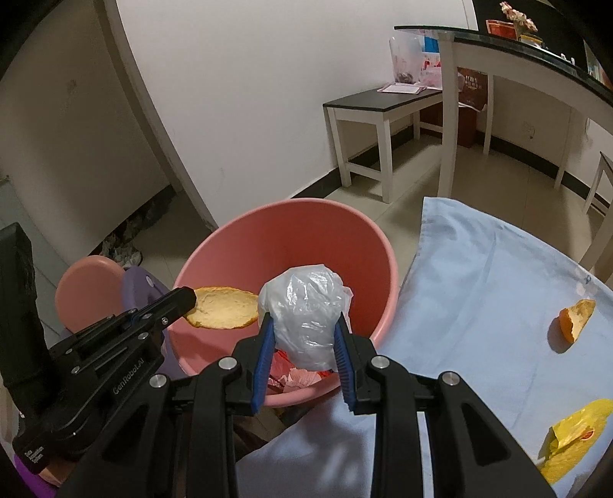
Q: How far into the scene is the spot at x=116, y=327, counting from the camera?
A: about 126 millimetres
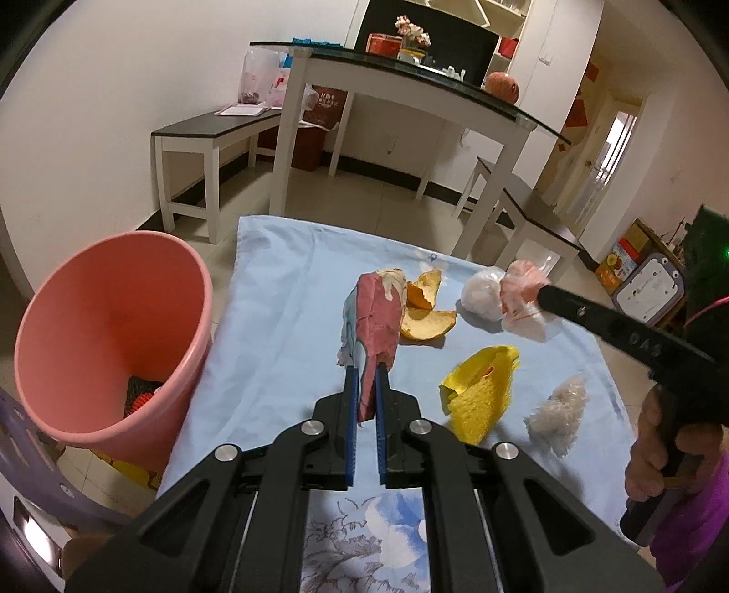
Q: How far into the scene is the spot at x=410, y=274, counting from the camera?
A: about 332 millimetres
